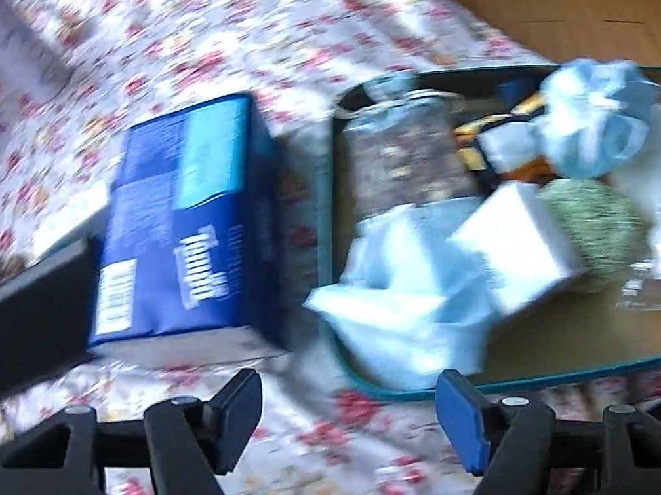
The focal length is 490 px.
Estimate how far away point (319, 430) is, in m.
0.239
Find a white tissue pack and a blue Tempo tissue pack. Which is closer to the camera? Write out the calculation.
White tissue pack: pixel (520, 242), depth ≈ 21.4 cm
Blue Tempo tissue pack: pixel (195, 229), depth ≈ 25.2 cm
Comparison: 21.4 < 25.2
Closer: white tissue pack
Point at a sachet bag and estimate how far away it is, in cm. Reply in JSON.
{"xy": [405, 157], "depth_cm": 27.9}
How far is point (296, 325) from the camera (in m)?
0.282
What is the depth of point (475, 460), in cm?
9.3
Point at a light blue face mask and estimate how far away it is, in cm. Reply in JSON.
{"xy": [405, 308], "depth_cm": 21.3}
